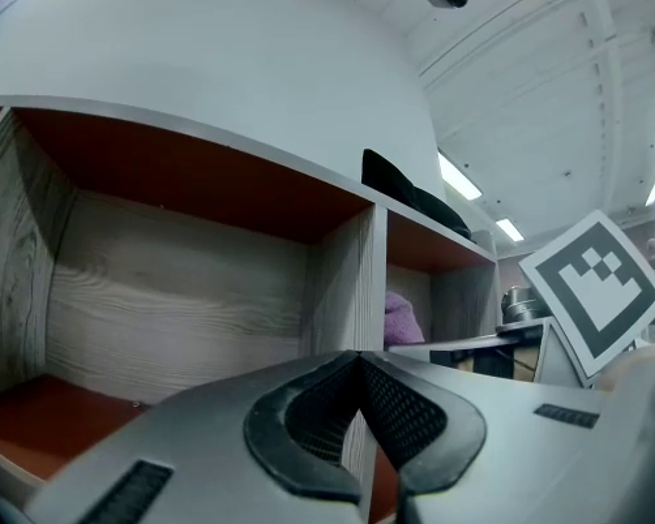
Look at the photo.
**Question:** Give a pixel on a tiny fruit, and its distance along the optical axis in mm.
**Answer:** I'd need a view that shows the tiny fruit, and this one doesn't.

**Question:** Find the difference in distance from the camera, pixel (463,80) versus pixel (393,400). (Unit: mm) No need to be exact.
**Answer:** 889 mm

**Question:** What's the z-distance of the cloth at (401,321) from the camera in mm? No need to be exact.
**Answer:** 155 mm

